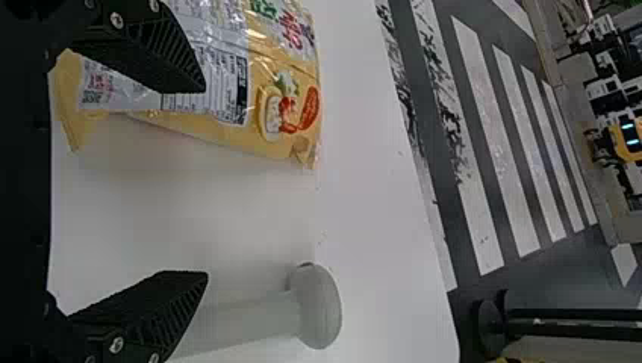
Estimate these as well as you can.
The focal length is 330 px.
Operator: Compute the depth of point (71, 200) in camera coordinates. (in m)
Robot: 0.221
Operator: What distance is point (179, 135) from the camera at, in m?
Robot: 0.281
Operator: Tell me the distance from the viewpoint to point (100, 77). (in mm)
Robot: 212
